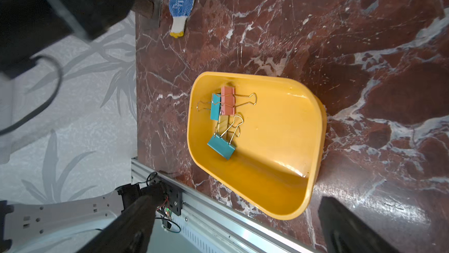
distance left right from fingers to the teal binder clip located at [223, 147], in cm? Close to 2.6 centimetres left.
What's the left-right separation from the fingertips to the pink clip located at [226, 90], in cm? Best guess: 2.0 centimetres left.
What is the remaining forward travel for the fingers to reach the teal binder clip located at [223, 147], in cm? About 20.4 centimetres.
